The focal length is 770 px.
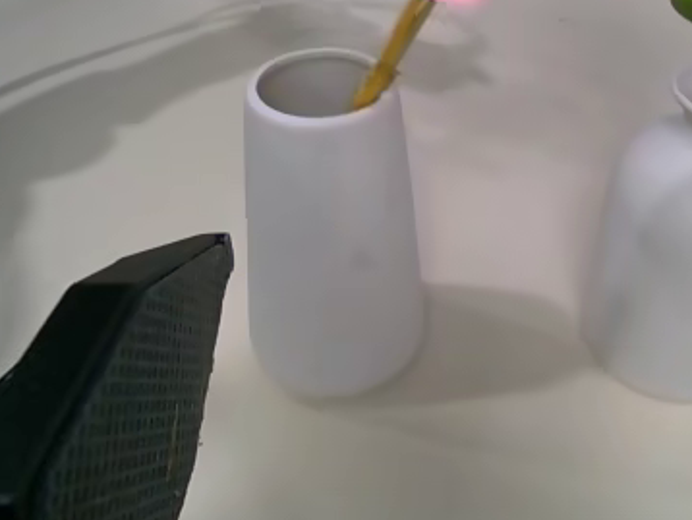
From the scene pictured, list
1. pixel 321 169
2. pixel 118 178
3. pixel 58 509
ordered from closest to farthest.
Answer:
1. pixel 58 509
2. pixel 321 169
3. pixel 118 178

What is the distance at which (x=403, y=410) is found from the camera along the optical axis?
0.330m

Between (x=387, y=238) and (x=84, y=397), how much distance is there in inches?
8.91

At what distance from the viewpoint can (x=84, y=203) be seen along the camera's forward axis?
0.441 m

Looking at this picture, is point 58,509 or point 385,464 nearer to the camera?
point 58,509

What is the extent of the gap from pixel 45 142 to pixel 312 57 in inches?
10.39

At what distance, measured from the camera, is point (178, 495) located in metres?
0.085

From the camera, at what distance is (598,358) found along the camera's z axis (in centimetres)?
33.3

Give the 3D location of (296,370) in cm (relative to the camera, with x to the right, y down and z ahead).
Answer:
(-2.0, 4.5, 32.5)

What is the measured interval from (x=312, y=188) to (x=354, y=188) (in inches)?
0.59

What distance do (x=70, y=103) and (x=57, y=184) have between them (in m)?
0.087

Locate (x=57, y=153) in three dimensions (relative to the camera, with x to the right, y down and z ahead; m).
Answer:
(-0.172, -0.065, 0.475)

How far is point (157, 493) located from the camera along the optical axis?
7.9 centimetres

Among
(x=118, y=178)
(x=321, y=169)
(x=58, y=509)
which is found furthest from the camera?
(x=118, y=178)

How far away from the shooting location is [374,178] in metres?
0.272

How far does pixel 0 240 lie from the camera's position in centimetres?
42.6

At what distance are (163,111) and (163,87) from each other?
2.7cm

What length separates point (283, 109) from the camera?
290mm

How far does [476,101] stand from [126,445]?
0.449 meters

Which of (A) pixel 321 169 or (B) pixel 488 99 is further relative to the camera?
(B) pixel 488 99

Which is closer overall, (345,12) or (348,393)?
(348,393)

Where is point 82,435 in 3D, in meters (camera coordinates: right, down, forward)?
(-0.021, 0.014, 0.065)

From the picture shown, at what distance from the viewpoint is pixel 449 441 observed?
31.7cm
